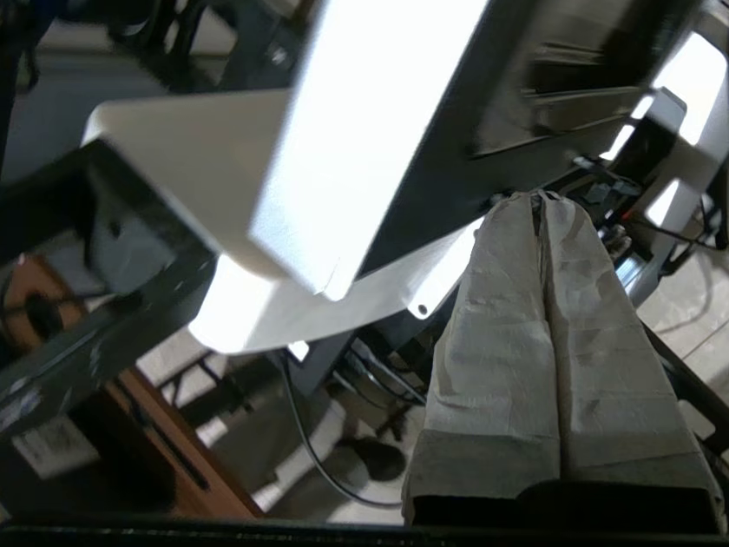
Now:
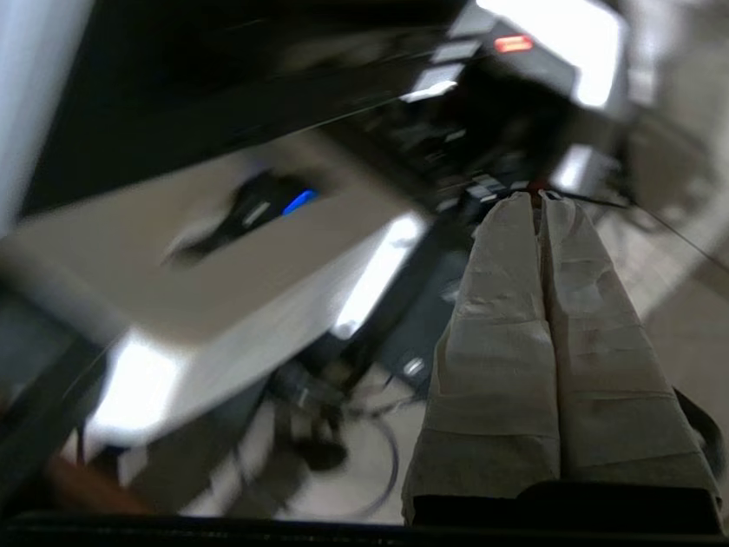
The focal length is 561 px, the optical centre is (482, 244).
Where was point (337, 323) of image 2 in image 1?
[413, 302]
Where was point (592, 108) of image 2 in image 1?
[693, 144]
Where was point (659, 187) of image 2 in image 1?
out of view
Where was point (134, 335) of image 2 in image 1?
[224, 258]
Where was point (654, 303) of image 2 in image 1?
out of view
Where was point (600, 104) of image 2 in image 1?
[700, 140]
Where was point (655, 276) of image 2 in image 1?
out of view
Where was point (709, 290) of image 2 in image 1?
out of view
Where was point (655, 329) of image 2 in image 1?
out of view
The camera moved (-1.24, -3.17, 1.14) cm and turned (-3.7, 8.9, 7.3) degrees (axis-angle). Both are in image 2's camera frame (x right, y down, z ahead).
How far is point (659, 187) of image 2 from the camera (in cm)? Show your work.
Match in image 1: out of view, so can't triangulate
Depth by eye ~ 109.9 cm
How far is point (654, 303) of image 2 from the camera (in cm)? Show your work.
Match in image 1: out of view, so can't triangulate
Depth by eye ~ 119.5 cm
